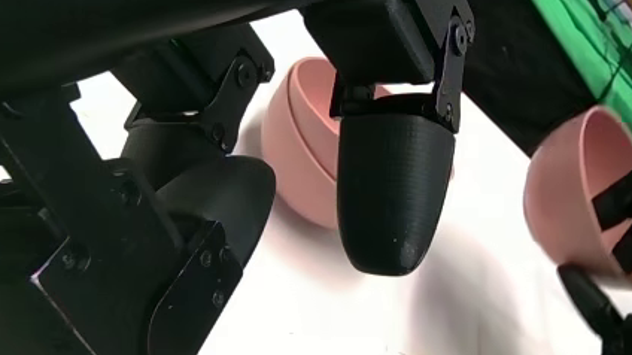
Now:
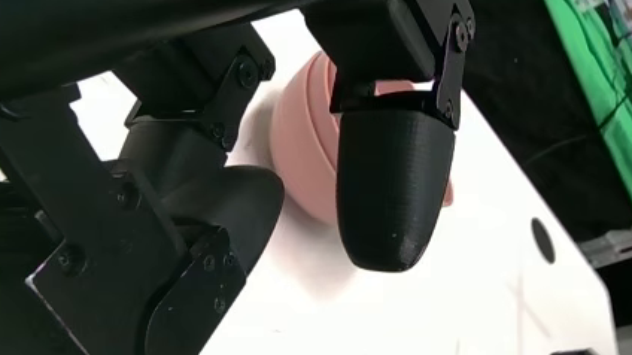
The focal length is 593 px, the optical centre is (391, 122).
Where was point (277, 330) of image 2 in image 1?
[290, 333]
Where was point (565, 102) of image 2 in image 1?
[560, 81]
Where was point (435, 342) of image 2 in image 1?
[456, 329]
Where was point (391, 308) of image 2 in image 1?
[404, 300]
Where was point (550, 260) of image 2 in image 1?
hidden
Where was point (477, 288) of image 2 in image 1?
[493, 272]
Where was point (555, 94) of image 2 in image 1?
[548, 76]
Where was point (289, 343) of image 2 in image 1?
[304, 345]
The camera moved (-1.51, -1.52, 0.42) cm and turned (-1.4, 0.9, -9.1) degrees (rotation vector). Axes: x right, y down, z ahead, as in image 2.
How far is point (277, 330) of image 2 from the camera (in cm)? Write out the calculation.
In image 1: (290, 333)
Lens distortion: small
With the camera's turn undone = (290, 333) rotated by (1.4, -0.9, 9.1) degrees = (250, 298)
Shift in y = 298 - 330 = -32 px
Pixels from centre = 298 - 122 = 176 px
Depth = (focal length * move down - pixels from centre * move ahead) / shift = (593 * (-1.52) - 176 * 0.42) / (-32) = (-901.36 - 73.92) / (-32) = -975.28 / (-32) = 30.5 cm
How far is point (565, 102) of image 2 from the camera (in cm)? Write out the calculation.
In image 1: (560, 81)
Lens distortion: small
With the camera's turn undone = (560, 81) rotated by (1.4, -0.9, 9.1) degrees = (556, 93)
Shift in x = 556 - 565 = -9 px, too small to triangulate
Estimated depth ~ 103.9 cm
